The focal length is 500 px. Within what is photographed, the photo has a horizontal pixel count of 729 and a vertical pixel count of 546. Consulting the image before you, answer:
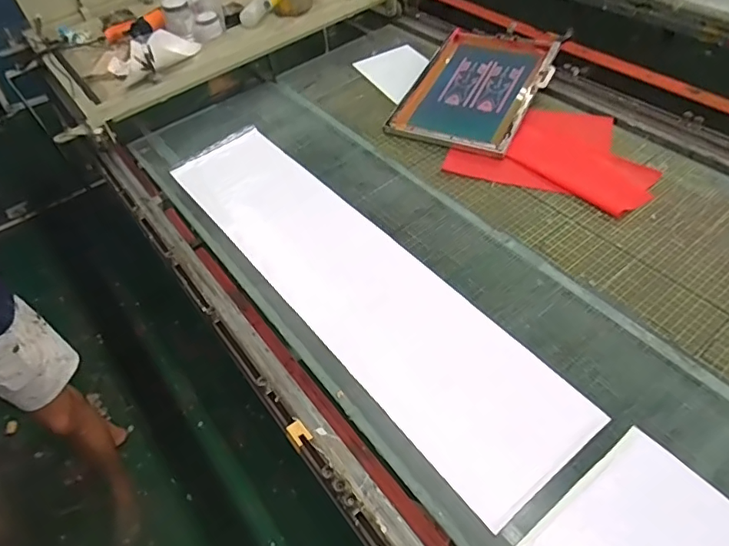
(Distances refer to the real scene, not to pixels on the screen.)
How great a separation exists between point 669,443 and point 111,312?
6.919 ft

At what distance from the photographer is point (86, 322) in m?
2.198

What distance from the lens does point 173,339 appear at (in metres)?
2.062

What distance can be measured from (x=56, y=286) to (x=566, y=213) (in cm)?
216.4

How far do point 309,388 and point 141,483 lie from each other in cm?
82.1

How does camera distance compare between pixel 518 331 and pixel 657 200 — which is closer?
pixel 518 331

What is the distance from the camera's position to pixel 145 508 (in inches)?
64.73

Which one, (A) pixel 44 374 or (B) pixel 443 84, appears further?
(B) pixel 443 84

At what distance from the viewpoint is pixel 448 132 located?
1583 millimetres

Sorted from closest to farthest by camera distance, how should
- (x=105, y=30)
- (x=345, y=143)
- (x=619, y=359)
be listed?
(x=619, y=359) < (x=345, y=143) < (x=105, y=30)

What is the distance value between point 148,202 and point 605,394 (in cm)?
132.4

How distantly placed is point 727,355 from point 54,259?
2.515 metres

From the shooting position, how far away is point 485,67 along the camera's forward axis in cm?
172.7

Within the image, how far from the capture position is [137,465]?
68.73 inches

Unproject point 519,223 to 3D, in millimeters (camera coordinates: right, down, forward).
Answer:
(404, -130, 1307)

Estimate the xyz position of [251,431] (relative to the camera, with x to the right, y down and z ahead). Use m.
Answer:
(-0.392, 0.549, 1.745)

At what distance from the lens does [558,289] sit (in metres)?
1.172

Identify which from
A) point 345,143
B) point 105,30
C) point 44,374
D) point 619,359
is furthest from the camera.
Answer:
point 105,30

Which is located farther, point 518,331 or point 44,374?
point 44,374

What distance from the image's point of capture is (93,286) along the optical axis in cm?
226.6

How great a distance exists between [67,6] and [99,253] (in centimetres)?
102.3

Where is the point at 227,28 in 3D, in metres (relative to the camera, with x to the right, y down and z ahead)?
(-0.512, -0.919, 1.881)

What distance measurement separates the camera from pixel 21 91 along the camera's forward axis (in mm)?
1978
